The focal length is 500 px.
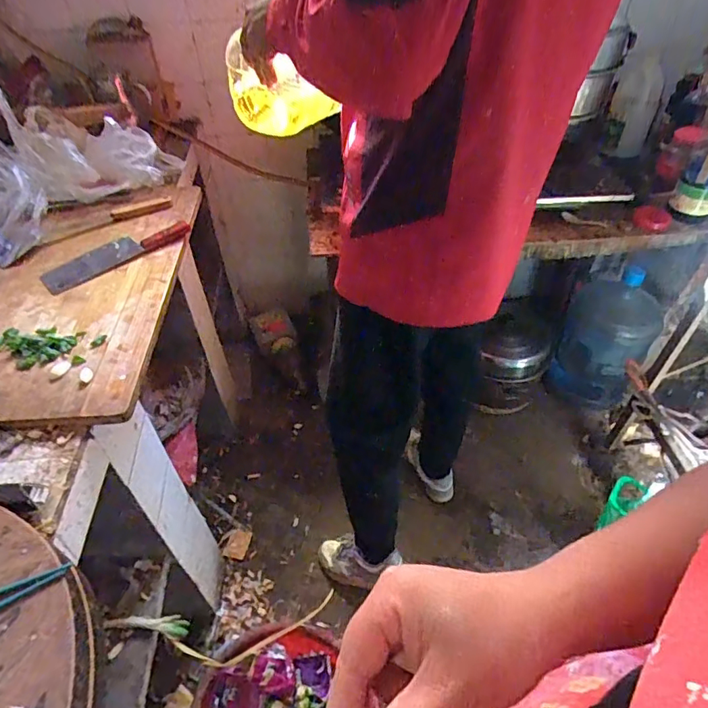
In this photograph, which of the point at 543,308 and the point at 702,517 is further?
the point at 543,308

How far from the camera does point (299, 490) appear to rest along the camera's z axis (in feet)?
5.28

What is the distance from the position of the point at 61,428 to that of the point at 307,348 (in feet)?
4.00

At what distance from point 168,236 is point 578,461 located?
1376mm

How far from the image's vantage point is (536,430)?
1.70 m

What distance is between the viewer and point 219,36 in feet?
4.36

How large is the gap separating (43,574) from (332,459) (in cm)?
121.5

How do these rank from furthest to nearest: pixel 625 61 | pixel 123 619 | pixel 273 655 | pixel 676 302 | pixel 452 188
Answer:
1. pixel 676 302
2. pixel 625 61
3. pixel 273 655
4. pixel 123 619
5. pixel 452 188

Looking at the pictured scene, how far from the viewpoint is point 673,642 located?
0.654 feet

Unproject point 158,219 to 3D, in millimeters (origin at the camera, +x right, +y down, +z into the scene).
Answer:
(-411, -282, 1051)

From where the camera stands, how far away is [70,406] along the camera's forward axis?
70.9 cm

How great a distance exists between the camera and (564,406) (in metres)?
1.68

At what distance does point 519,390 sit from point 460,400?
20.3 cm

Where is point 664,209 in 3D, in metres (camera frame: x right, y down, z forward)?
(0.782, -0.363, 1.260)

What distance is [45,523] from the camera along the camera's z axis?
1.966 ft

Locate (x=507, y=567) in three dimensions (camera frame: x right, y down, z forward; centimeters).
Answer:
(44.5, 61.7, 144.8)

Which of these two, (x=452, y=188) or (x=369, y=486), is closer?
(x=452, y=188)

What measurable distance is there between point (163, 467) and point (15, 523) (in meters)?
0.50

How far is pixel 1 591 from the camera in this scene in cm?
47.2

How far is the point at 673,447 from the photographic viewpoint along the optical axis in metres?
1.29

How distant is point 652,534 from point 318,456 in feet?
4.84

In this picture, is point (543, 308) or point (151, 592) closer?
point (151, 592)

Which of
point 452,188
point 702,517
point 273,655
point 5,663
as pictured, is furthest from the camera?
point 273,655
